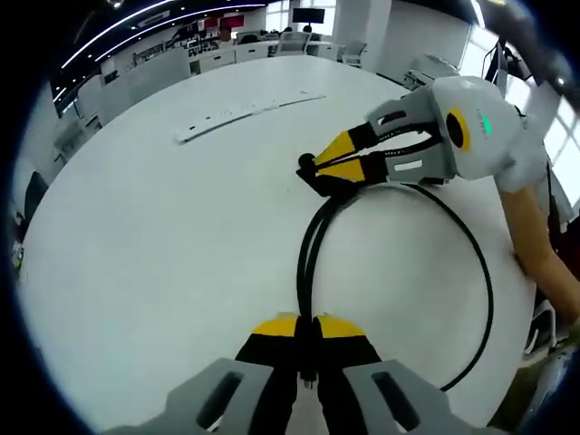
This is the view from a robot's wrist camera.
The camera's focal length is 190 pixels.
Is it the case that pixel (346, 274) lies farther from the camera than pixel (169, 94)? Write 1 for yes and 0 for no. 0
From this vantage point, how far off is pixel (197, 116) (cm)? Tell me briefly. By my estimate, pixel (197, 116) is 26.9 cm from the camera.
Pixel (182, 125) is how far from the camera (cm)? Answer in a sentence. Seen from the camera, pixel (182, 125) lies at a depth of 25.4 cm.
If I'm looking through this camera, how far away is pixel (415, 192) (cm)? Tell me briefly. The image puts pixel (415, 192) at a depth of 19.5 cm.
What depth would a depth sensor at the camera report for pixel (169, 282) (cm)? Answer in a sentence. In this image, the depth of pixel (169, 282) is roughly 12.5 cm.
